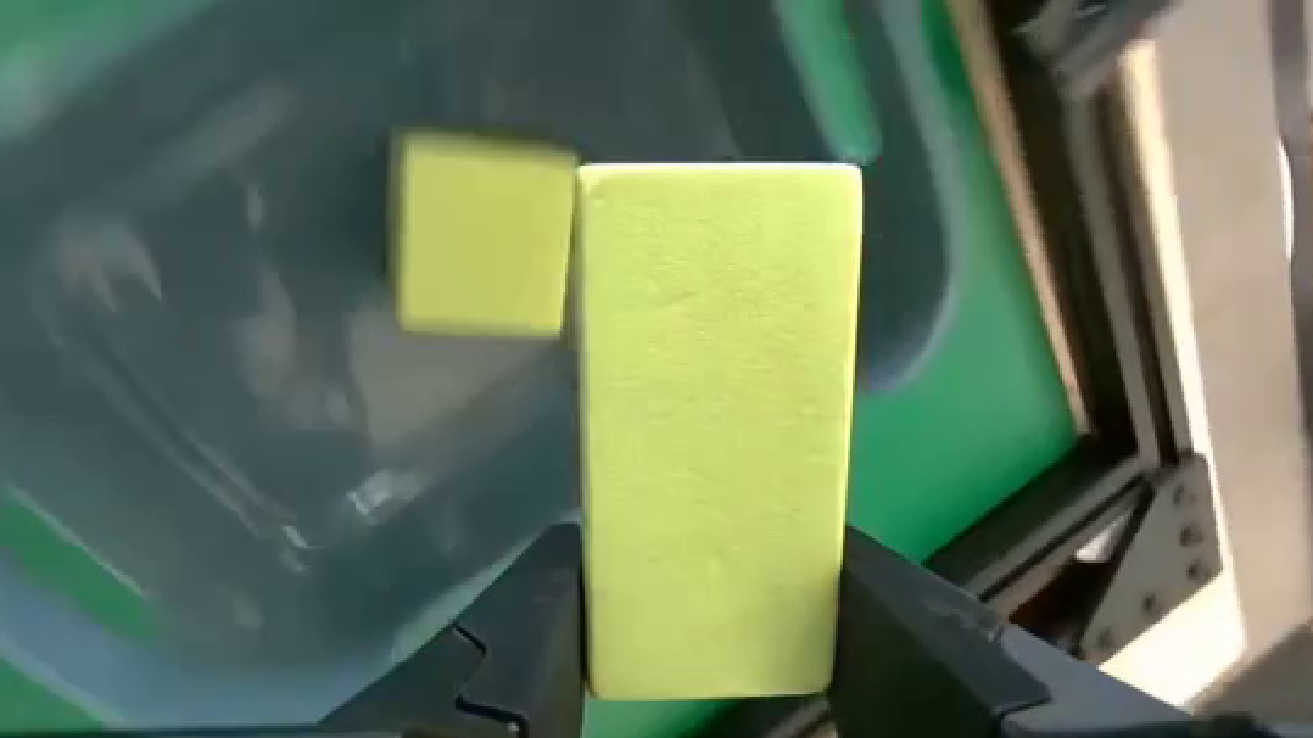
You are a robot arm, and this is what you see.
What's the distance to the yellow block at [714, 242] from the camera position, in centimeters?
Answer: About 8.0 centimeters.
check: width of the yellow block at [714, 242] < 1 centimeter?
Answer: Nope.
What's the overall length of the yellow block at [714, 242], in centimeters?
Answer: About 5.9 centimeters.
